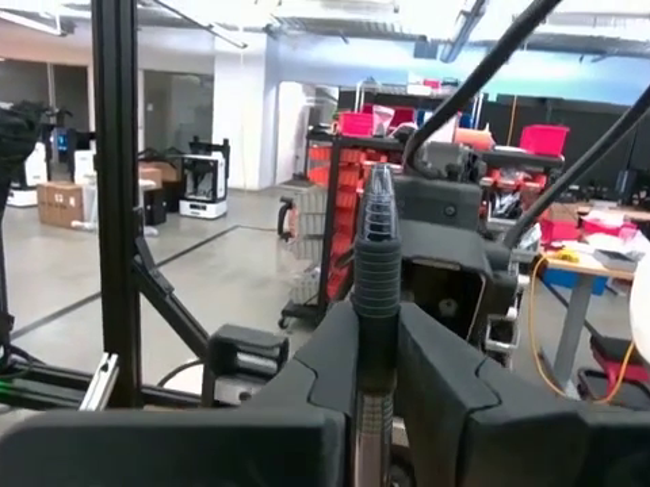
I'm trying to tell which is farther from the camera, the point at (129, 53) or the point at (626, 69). the point at (626, 69)
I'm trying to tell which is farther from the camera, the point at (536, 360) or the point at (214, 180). the point at (214, 180)
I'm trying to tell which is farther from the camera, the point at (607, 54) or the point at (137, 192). the point at (607, 54)
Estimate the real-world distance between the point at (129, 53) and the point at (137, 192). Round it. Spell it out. fifteen centimetres
